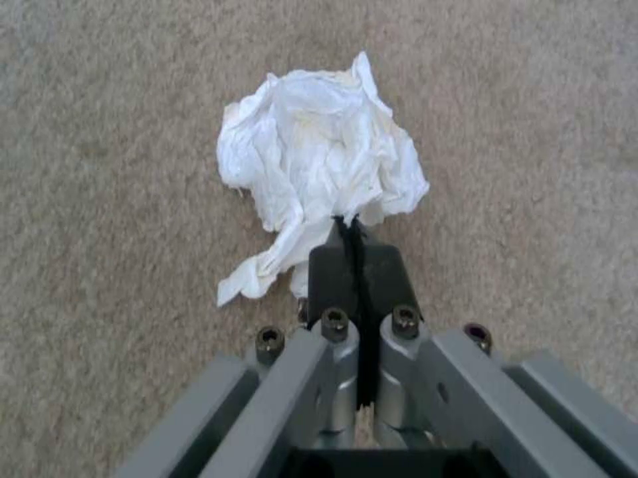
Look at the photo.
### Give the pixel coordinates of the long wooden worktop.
I don't see a long wooden worktop.

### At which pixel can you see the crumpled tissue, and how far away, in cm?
(319, 159), 14.8cm

